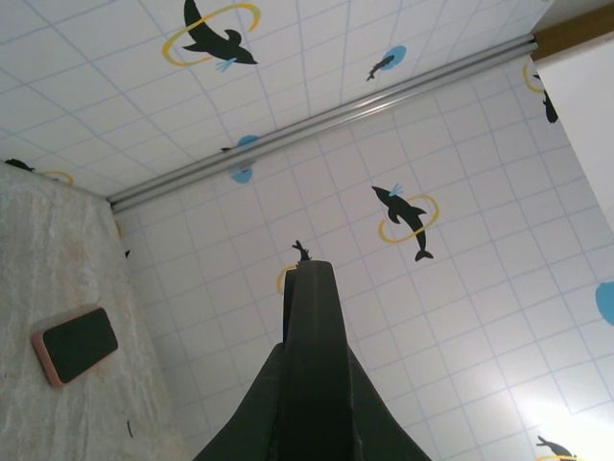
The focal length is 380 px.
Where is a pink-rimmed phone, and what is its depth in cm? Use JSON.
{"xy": [76, 346], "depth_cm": 49.1}
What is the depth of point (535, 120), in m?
0.793
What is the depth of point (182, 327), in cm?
78.3
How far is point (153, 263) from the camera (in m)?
0.800
